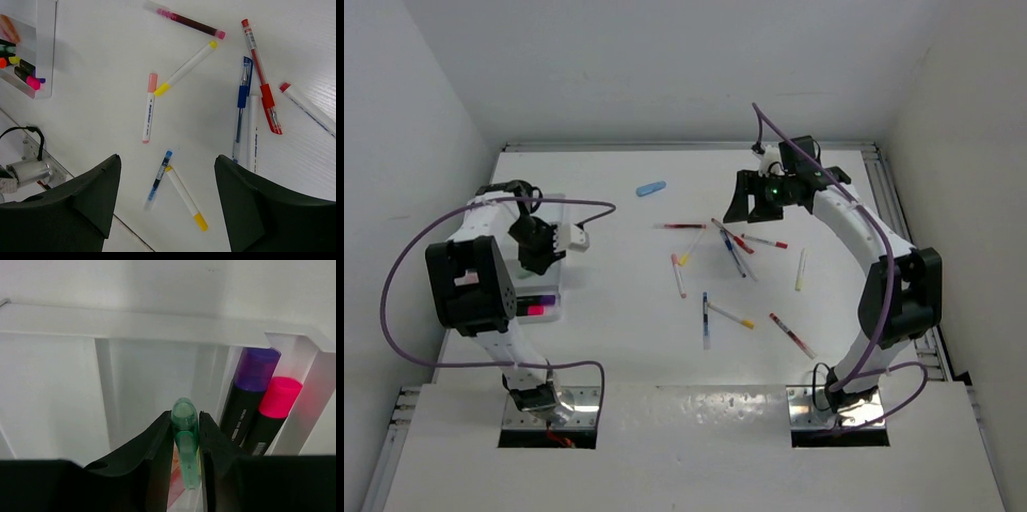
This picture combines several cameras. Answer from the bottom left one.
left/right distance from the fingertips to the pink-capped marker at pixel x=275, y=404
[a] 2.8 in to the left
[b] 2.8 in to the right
b
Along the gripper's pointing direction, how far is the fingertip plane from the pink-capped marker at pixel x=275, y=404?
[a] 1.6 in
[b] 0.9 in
a
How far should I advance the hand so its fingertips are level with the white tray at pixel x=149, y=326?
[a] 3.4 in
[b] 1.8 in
b
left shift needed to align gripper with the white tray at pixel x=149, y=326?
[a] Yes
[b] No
a
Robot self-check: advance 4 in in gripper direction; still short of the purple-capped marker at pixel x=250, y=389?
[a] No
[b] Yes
a
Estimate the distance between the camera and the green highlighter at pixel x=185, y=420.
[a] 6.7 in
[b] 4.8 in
b
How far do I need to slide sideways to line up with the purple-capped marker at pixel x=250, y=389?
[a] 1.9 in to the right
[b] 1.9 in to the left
a
